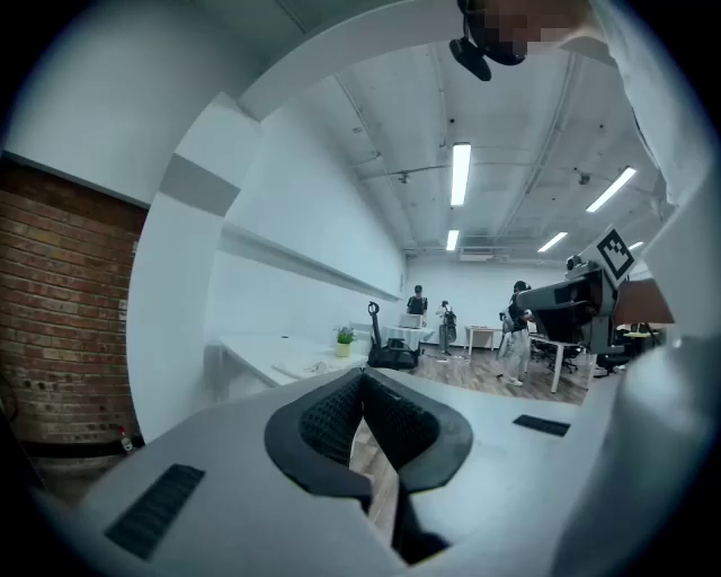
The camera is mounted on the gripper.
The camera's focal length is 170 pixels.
**whats closer to the camera the point at x=398, y=152 or the point at x=236, y=366
A: the point at x=398, y=152 B: the point at x=236, y=366**
B

**What's the camera depth reading for the point at x=385, y=249?
A: 220 cm B: 393 cm**
B

**Given 100 cm, is the point at x=503, y=393 nearer the camera than that?
A: No B: Yes**
A

**Checking: how far is the point at x=347, y=183 from my camera right now?
A: 138 cm B: 222 cm**
B

